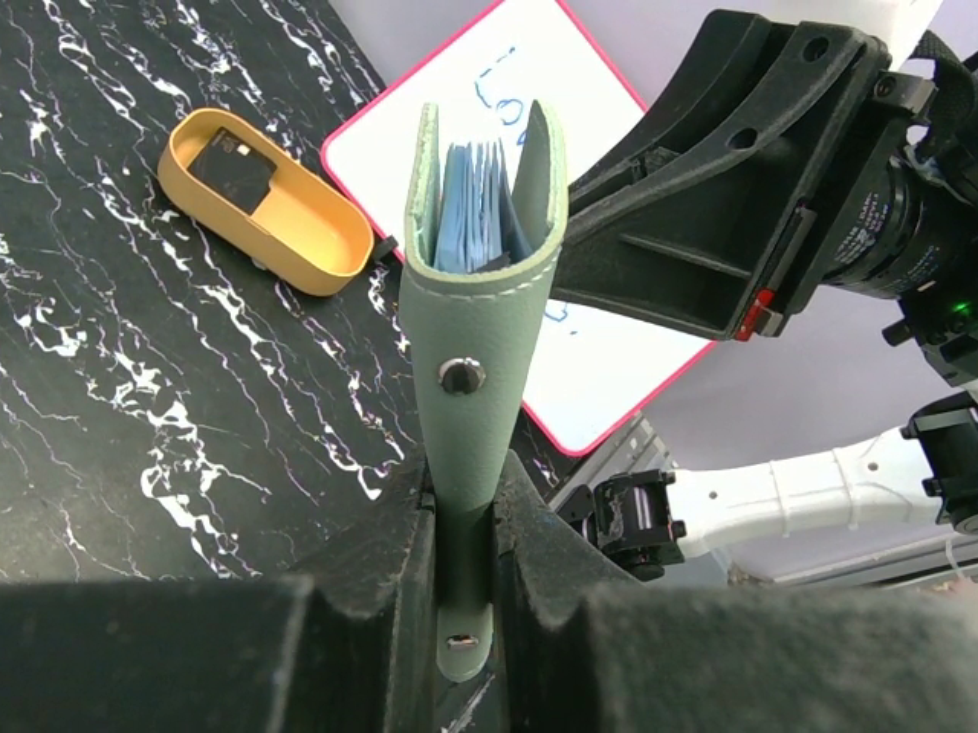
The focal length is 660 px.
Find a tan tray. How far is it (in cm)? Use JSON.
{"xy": [314, 213], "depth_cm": 64.2}
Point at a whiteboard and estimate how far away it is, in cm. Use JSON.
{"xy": [521, 57], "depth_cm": 67.3}
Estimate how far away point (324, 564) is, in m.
0.081
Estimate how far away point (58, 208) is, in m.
0.484
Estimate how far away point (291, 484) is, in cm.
50.7
